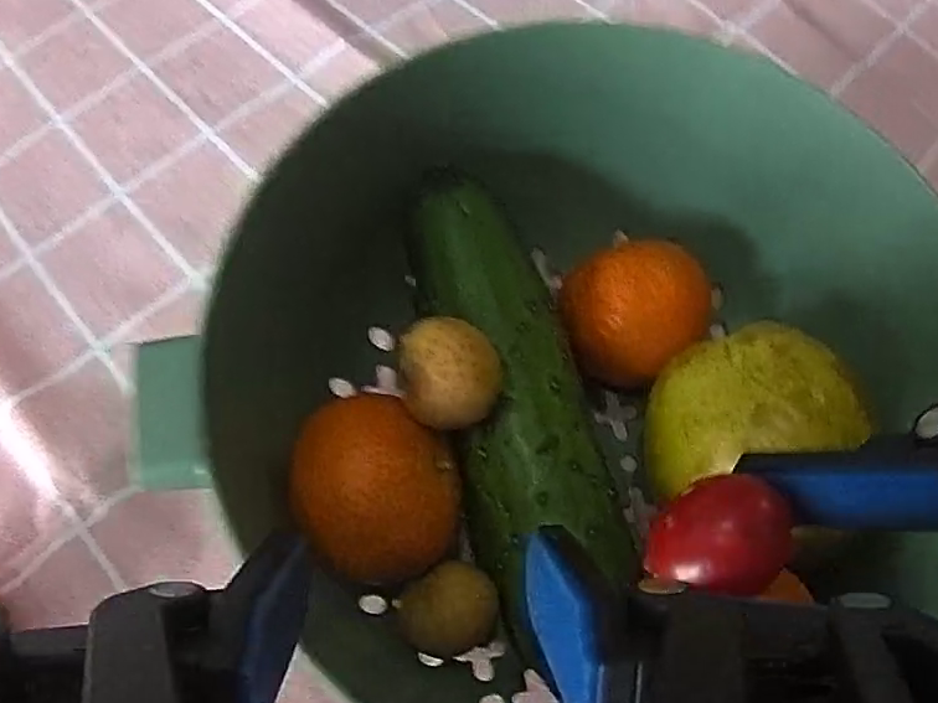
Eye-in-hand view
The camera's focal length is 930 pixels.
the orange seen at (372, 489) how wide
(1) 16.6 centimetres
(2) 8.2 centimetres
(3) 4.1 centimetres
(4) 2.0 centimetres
3
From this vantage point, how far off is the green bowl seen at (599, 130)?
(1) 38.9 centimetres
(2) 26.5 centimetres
2
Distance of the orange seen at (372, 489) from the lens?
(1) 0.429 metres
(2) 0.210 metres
2
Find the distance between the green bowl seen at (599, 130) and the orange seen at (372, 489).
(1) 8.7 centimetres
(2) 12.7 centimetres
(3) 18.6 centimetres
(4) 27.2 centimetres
2
